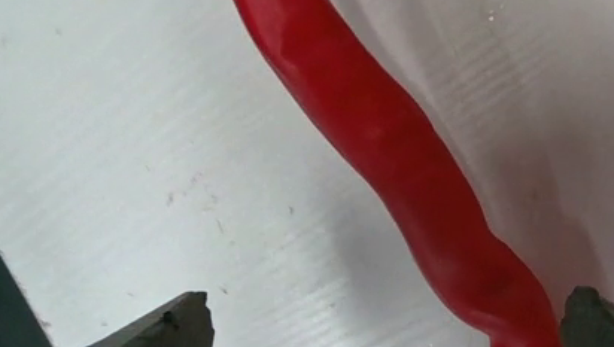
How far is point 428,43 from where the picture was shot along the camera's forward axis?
0.631 feet

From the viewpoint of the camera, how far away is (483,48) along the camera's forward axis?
0.19m

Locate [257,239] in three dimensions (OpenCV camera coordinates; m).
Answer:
(-0.016, 0.021, 0.211)

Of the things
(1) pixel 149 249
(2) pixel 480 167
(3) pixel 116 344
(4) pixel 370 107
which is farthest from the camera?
(1) pixel 149 249

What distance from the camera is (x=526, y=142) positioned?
185 millimetres

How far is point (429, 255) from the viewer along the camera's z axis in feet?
0.54

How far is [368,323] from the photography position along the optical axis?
0.655 ft

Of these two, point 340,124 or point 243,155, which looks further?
point 243,155

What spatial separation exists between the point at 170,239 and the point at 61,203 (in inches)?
1.68

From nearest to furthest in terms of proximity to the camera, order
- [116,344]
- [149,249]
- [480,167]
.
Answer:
[116,344] → [480,167] → [149,249]

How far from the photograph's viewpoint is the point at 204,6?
0.21 metres

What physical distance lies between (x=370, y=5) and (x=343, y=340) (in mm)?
104

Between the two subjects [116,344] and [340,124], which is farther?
[340,124]

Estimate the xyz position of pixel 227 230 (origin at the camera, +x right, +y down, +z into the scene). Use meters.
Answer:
(-0.026, 0.018, 0.214)

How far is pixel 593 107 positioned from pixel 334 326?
10.4 cm

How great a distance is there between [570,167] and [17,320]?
200 millimetres

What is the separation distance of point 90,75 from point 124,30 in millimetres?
19

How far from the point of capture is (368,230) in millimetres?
199

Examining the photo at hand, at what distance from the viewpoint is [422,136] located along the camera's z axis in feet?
0.53

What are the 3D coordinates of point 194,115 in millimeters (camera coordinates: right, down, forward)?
(-36, -19, 216)

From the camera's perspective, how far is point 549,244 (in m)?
0.18

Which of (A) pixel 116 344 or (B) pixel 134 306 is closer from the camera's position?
(A) pixel 116 344
